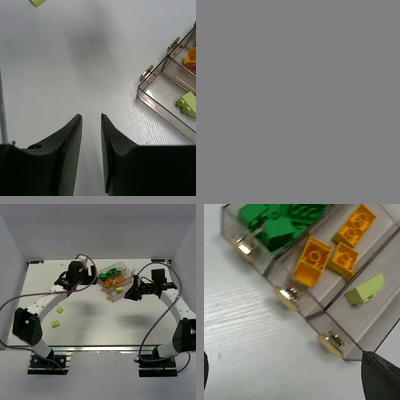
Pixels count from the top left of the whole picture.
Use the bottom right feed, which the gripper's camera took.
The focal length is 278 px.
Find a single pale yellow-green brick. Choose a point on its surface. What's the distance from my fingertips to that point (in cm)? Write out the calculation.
Where the fingertips would meet: at (283, 357), depth ≈ 14.9 cm
Single pale yellow-green brick: at (365, 289), depth ≈ 36.6 cm
Forward = object depth - fingertip depth = 36.6 - 14.9 = 21.7 cm
Right of the fingertips ≈ 10.1 cm
Down from the fingertips ≈ -6.4 cm
Straight-line distance = √(forward² + right² + down²) = √(21.7² + 10.1² + (-6.4)²) = 24.8 cm
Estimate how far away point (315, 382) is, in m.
0.364
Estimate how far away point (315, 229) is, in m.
0.385
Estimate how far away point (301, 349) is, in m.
0.365
